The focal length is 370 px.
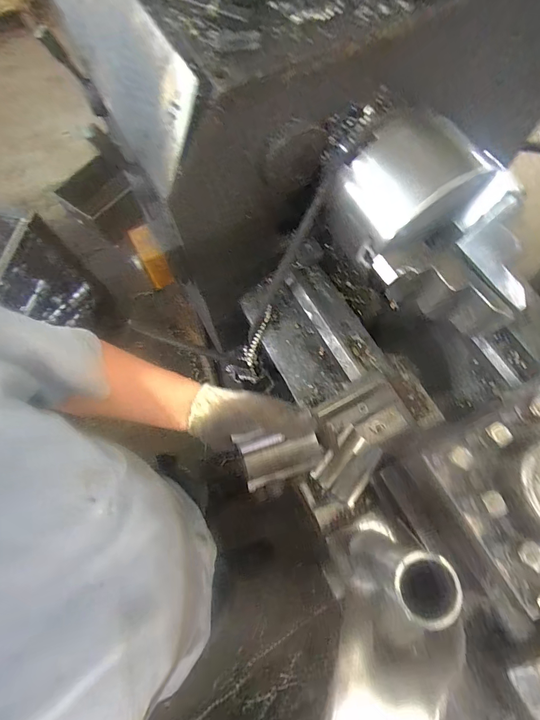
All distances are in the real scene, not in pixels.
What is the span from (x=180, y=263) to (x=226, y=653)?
4.028 feet

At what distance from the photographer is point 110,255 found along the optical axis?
1.649 m

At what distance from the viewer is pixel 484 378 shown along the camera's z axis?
0.640 m

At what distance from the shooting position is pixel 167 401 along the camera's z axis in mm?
403

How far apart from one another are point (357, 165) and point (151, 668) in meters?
0.559

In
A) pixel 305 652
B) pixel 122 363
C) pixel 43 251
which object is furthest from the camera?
pixel 305 652

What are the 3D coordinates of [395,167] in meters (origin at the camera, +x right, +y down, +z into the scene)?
(0.165, -0.253, 0.481)

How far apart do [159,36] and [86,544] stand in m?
0.485

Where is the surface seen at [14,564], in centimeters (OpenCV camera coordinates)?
(-14.4, 11.6, 20.7)

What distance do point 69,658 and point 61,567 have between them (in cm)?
5.0

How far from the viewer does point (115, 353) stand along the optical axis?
0.435 m

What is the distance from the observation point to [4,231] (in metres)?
1.112

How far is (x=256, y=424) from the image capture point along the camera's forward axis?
37.6cm

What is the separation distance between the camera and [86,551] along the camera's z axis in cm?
25.4

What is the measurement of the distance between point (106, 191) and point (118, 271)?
0.335m

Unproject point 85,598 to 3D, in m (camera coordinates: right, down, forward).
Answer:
(-0.122, 0.157, 0.241)

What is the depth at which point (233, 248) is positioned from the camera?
63.3 cm

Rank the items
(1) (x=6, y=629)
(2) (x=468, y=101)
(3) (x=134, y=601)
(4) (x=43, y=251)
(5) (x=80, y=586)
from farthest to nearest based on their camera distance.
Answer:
(4) (x=43, y=251)
(2) (x=468, y=101)
(3) (x=134, y=601)
(5) (x=80, y=586)
(1) (x=6, y=629)

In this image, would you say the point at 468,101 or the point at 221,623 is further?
the point at 221,623

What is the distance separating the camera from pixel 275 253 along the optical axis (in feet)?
2.164

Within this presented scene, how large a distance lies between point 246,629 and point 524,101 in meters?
1.543

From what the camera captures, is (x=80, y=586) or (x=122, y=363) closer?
(x=80, y=586)
